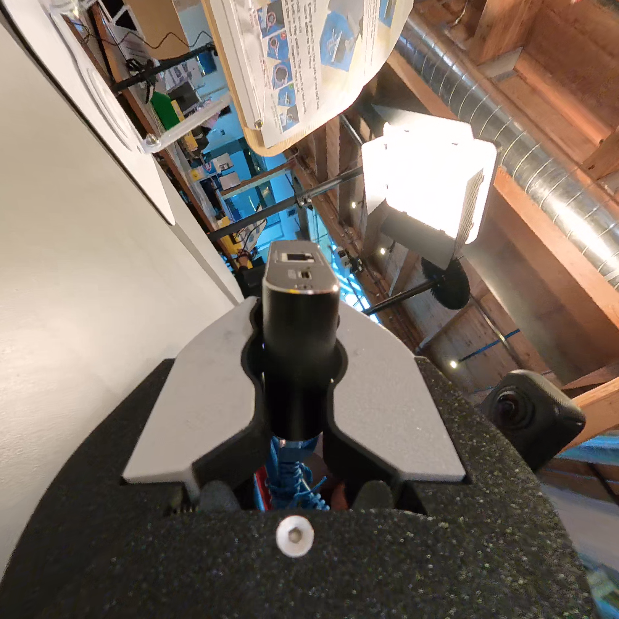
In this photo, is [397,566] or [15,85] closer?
[397,566]

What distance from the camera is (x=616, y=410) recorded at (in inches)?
67.21

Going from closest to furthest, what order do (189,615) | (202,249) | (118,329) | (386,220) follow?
(189,615) < (118,329) < (202,249) < (386,220)

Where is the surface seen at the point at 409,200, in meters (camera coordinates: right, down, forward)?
(0.248, -0.268, 0.797)

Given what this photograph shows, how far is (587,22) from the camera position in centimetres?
211.3

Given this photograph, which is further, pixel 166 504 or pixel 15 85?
pixel 15 85

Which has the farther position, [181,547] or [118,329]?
[118,329]

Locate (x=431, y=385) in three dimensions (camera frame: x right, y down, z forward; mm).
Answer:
(33, 21, 84)

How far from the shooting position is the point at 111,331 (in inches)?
6.06

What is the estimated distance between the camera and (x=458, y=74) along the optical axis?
221.1 centimetres

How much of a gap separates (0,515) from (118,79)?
1729 mm

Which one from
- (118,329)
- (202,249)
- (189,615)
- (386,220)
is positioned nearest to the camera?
(189,615)

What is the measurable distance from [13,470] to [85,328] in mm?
70

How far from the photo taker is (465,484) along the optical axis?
6.0 cm

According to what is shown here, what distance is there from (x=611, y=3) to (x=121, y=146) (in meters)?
2.331

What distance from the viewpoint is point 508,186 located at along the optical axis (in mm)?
2410

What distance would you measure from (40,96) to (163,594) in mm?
281

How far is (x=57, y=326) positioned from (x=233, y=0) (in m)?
0.402

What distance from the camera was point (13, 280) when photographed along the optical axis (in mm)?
109

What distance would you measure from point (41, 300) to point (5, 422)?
0.053 m

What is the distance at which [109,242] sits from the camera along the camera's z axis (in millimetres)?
199

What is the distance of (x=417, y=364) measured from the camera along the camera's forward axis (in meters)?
0.091

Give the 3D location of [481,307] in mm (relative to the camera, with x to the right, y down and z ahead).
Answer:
(2076, -9, 3831)
